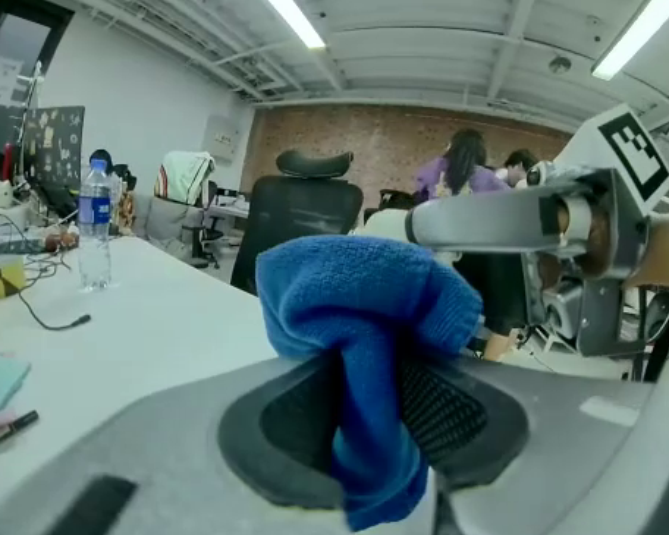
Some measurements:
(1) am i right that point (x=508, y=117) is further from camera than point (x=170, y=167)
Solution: yes
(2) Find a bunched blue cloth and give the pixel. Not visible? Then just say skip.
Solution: (x=368, y=308)
